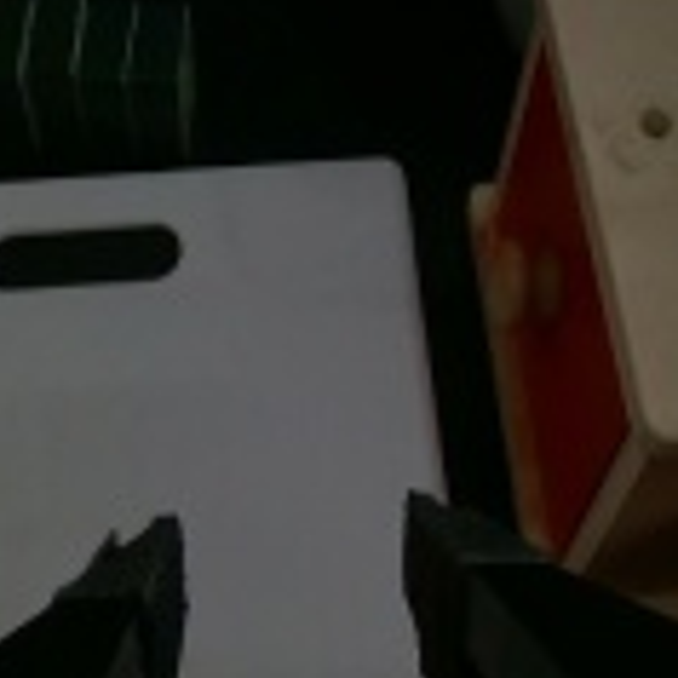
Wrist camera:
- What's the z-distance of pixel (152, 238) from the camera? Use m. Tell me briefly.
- Relative to the camera, pixel (152, 238) sits at a depth of 0.330 m.
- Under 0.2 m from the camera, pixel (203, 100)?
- Nope.
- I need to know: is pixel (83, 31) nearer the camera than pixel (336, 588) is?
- Nope.
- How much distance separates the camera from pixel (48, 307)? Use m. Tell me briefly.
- Pixel (48, 307) appears at a camera distance of 0.314 m.
